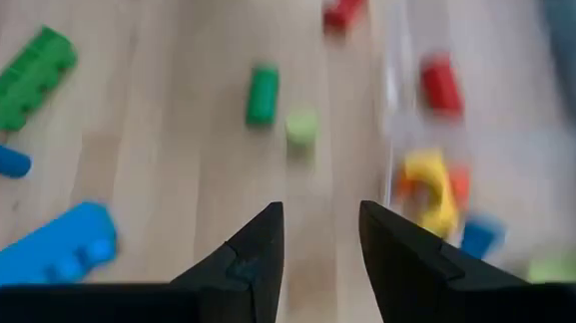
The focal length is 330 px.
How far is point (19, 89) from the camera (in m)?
0.35
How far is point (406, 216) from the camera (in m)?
0.29
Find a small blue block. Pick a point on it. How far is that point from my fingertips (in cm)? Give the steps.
Where the fingertips would meet: pixel (321, 224), depth ≈ 10.9 cm
Small blue block: pixel (483, 235), depth ≈ 27.6 cm
Ahead = object depth - fingertip depth = 27.6 - 10.9 = 16.7 cm
Right of the fingertips ≈ 15.5 cm
Down from the fingertips ≈ 3.9 cm
Straight-line distance = √(ahead² + right² + down²) = √(16.7² + 15.5² + 3.9²) = 23.1 cm
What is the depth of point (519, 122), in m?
0.34
